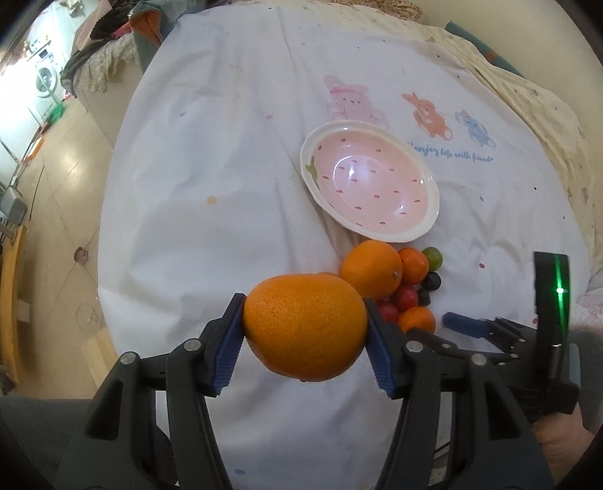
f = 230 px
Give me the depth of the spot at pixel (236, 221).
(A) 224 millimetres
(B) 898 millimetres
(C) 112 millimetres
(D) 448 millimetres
(A) 224 millimetres
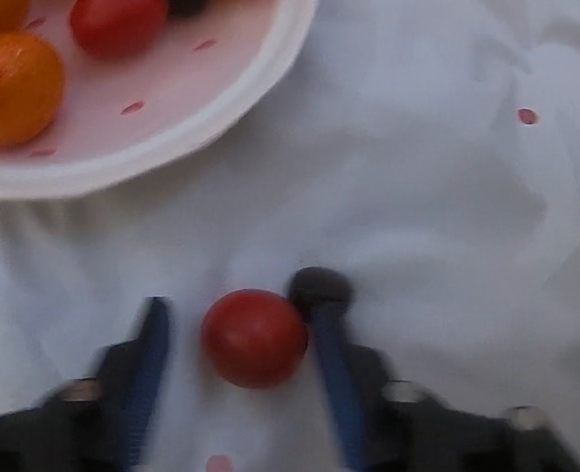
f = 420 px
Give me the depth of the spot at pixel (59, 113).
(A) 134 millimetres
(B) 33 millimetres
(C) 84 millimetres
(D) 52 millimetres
(A) 134 millimetres
